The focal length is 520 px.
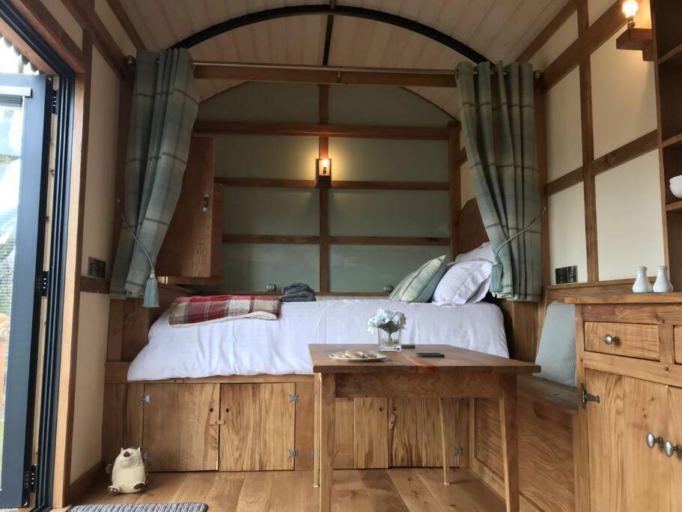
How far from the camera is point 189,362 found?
9.39 feet

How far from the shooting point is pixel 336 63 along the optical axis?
4.58 m

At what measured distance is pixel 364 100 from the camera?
4863 millimetres

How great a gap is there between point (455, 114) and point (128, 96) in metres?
2.92

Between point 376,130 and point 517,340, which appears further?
point 376,130

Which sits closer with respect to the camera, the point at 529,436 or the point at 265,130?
the point at 529,436

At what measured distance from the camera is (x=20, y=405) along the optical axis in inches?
88.2

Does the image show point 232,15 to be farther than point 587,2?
Yes

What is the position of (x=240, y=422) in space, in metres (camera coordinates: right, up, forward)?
(-0.57, -0.94, 2.91)

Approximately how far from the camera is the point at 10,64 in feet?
7.59

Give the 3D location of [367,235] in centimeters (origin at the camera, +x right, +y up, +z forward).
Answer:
(24, 19, 475)

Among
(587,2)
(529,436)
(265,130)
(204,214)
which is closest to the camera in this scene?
(529,436)

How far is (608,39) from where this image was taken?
2.61m

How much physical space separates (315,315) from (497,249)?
114 centimetres

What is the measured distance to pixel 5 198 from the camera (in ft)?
7.63

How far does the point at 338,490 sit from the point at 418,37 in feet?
10.8

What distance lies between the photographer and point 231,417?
2908 mm

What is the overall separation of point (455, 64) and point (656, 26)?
2.26 meters

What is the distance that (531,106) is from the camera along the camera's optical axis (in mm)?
3150

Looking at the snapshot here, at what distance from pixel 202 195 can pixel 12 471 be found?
5.98 ft

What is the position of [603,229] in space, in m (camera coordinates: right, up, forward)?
(1.35, 0.13, 2.65)

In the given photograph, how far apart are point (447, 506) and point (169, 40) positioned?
3.34 metres

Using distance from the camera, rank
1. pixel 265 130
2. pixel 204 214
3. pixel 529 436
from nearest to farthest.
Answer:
1. pixel 529 436
2. pixel 204 214
3. pixel 265 130
